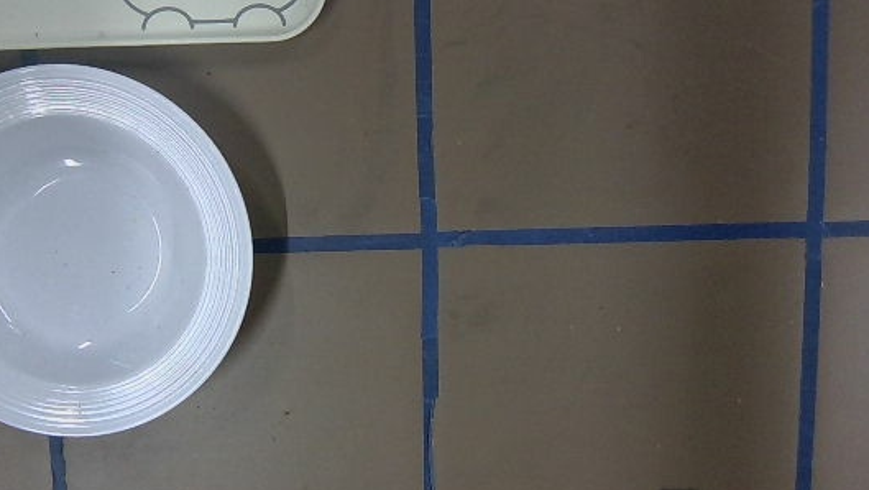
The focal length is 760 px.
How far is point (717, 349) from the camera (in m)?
0.480
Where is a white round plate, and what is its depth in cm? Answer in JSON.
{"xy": [69, 252], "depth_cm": 47.8}
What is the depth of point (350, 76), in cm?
46.6
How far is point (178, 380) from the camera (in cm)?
46.2
